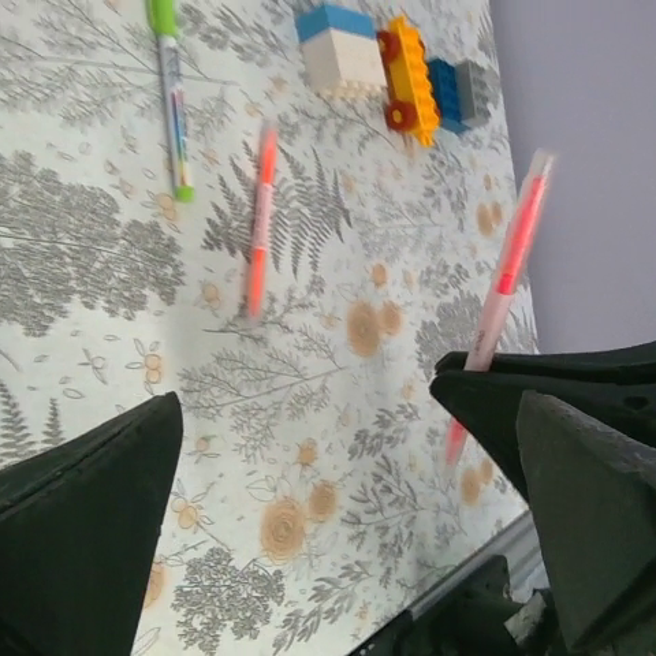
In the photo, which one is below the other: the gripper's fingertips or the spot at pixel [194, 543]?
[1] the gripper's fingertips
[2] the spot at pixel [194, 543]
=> 2
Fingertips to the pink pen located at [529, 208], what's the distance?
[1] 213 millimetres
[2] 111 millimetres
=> 2
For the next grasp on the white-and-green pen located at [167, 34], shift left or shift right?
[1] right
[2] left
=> 2
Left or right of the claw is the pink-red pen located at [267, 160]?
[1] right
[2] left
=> 2
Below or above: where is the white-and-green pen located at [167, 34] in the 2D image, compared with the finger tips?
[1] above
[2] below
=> 1
